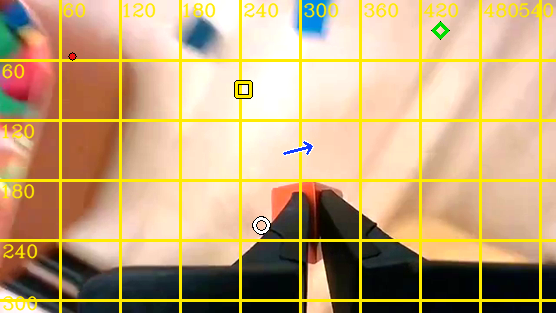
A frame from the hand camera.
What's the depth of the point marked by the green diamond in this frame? It's 26.6 centimeters away.
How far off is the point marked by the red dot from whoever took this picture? Depth: 20.6 centimeters.
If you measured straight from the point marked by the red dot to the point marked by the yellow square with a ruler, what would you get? Approximately 14.7 centimeters.
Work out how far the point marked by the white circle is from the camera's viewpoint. The depth is 32.2 centimeters.
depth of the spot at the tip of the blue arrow I'd estimate 30.0 centimeters.
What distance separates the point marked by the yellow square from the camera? Depth: 29.8 centimeters.
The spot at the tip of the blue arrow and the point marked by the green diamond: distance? approx 16.5 centimeters
